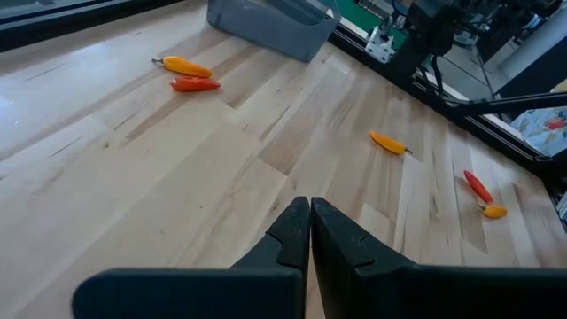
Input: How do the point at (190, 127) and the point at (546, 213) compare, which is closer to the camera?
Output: The point at (190, 127)
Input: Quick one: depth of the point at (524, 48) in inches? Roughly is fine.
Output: 158 inches
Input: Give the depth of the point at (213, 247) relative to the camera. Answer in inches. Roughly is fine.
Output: 9 inches
